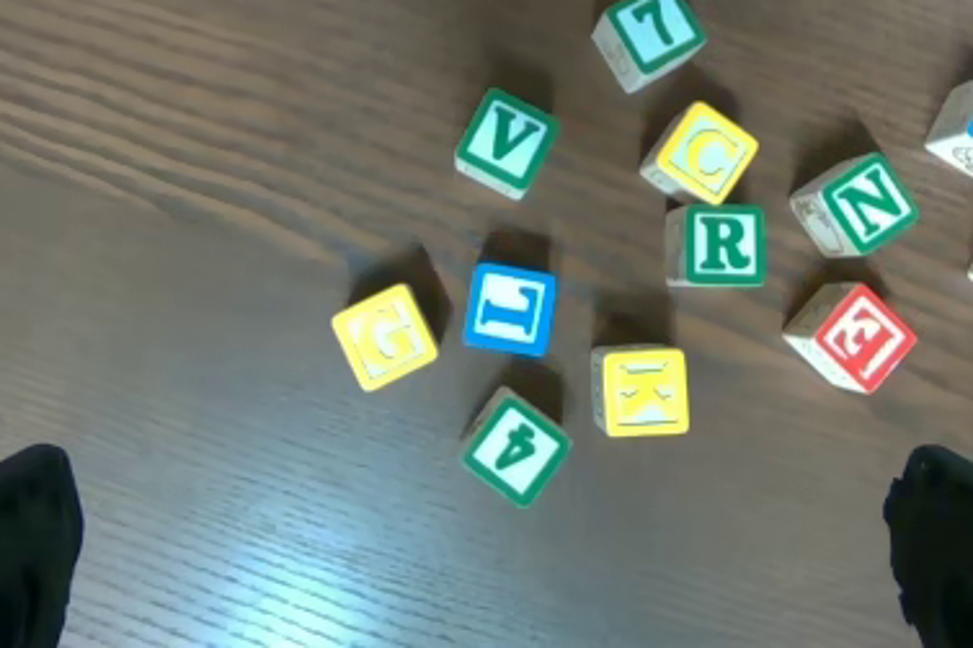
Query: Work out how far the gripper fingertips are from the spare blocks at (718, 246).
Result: The spare blocks at (718, 246) is 23.5 cm away.
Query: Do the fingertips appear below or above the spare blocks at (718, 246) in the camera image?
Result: The fingertips appear below the spare blocks at (718, 246) in the camera image.
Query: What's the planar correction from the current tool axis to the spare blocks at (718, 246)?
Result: Shift 9.0 cm right and 8.0 cm down.
